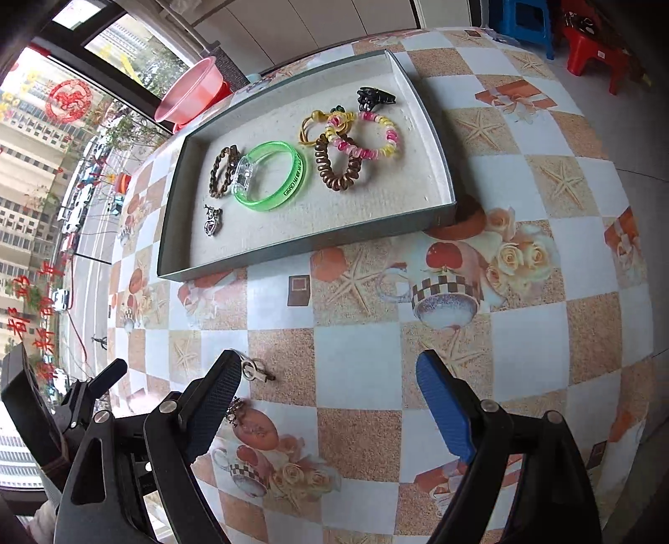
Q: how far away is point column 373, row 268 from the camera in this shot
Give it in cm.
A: ~18.8 cm
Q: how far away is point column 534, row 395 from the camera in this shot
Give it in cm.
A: ~12.4 cm
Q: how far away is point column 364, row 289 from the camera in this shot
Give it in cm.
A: ~18.8 cm
